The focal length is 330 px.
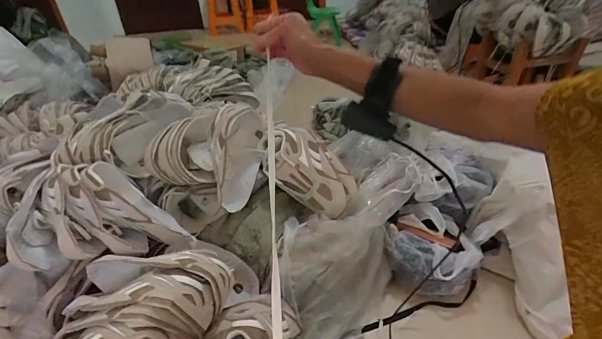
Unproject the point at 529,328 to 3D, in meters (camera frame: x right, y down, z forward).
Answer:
(0.499, 0.348, 0.720)

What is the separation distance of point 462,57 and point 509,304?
5.198ft

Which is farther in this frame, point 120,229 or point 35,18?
point 35,18

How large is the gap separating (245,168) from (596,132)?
0.690m

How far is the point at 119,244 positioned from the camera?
62.1 centimetres

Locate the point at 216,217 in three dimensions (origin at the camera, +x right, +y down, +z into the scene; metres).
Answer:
(-0.225, 0.128, 0.885)

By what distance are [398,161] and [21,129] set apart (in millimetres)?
1281

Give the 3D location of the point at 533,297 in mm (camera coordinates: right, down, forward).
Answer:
(510, 279, 723)

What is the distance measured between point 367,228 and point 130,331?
1.684 feet

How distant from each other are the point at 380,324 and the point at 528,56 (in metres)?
1.207

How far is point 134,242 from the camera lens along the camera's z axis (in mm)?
711

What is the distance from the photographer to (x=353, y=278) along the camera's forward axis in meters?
0.777

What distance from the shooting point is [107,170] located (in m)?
0.744

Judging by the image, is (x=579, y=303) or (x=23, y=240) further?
(x=23, y=240)

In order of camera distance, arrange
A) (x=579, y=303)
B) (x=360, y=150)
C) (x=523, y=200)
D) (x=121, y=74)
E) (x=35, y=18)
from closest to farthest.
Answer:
(x=579, y=303), (x=523, y=200), (x=360, y=150), (x=121, y=74), (x=35, y=18)

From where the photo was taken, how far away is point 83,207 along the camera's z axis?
0.637 metres

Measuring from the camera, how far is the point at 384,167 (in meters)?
0.964

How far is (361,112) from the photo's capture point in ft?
1.433

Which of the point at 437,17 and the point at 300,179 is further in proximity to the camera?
the point at 437,17

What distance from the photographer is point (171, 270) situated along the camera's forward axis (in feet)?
1.902

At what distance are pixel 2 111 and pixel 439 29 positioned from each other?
263.5 cm

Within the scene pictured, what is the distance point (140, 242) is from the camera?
0.716 m

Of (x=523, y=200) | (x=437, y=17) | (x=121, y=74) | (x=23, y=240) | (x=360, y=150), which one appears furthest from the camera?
(x=437, y=17)
